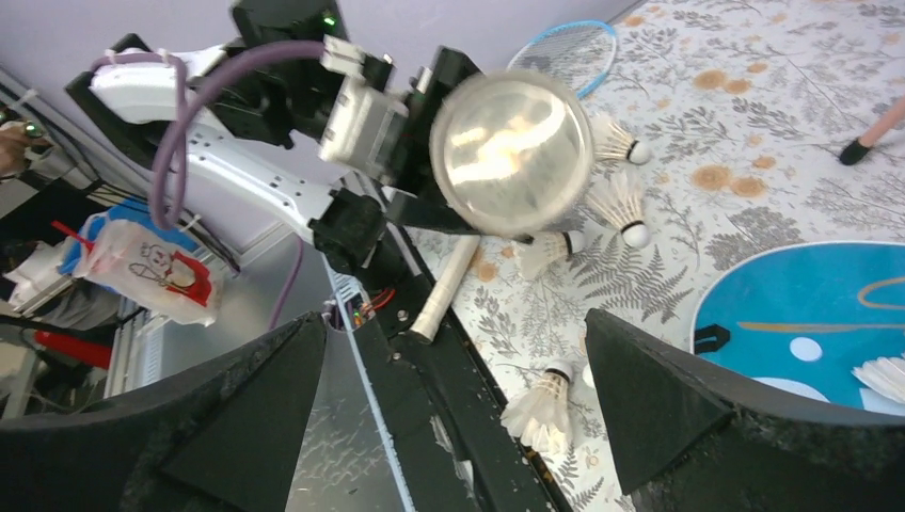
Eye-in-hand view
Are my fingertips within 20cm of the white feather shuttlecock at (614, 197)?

No.

